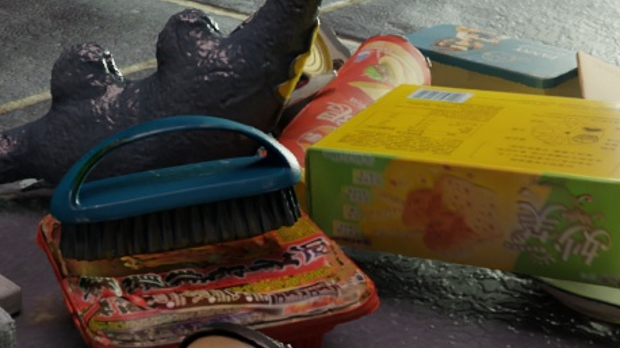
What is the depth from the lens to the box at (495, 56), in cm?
112.1
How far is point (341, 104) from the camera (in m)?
0.896
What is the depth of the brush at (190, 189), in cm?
69.3
